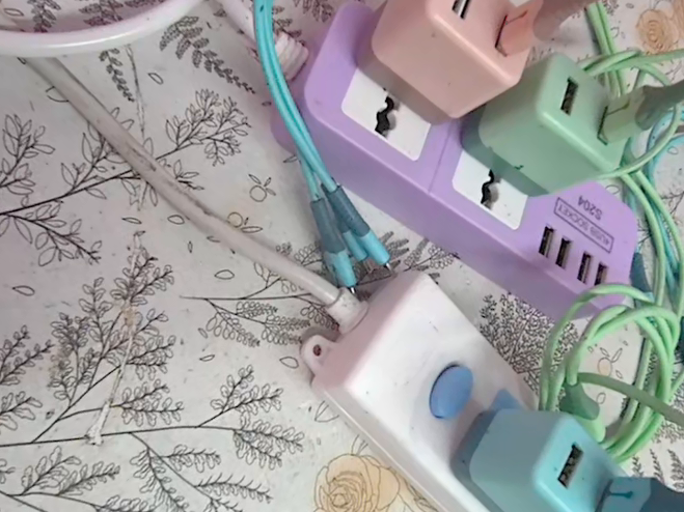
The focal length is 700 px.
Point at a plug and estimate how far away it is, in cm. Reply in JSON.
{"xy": [537, 139], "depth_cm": 23.7}
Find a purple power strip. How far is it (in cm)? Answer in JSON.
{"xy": [551, 247], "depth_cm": 28.2}
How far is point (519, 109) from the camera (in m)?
0.23
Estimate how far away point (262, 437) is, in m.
0.24
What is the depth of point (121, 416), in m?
0.22
